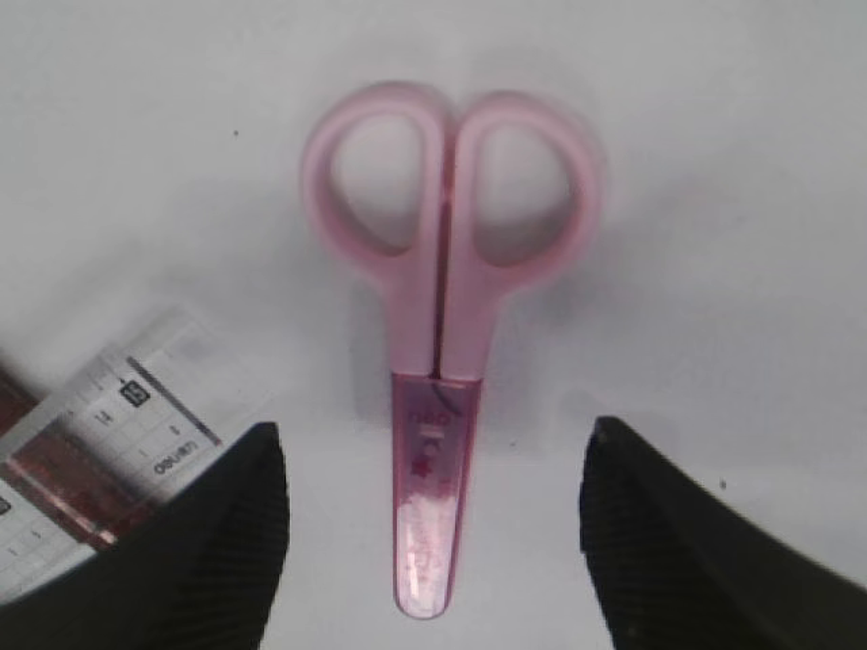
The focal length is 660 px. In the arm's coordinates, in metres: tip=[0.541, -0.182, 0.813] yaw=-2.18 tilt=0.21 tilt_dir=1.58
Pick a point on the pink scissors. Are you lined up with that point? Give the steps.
Pink scissors: pixel (440, 290)
Spot straight below the gripper: (441, 386)
Gap right in the image ≈ -0.001 m
Gap up in the image ≈ 0.019 m
Image right, in the arm's axes = (cos(yaw), sin(yaw)) = (cos(-2.18), sin(-2.18)) = (-0.572, -0.820)
Image up, in the arm's axes = (-sin(yaw), cos(yaw)) = (0.820, -0.572)
Move = gap right * image right + gap up * image up = -0.001 * (-0.572, -0.820) + 0.019 * (0.820, -0.572) = (0.016, -0.010) m
New position = tip + move = (0.541, -0.182) + (0.016, -0.010) = (0.557, -0.192) m
Distance to move = sqrt(0.016^2 + (-0.010)^2) = 0.019 m
Lined up (within 0.02 m)? 0.019 < 0.02, so yes
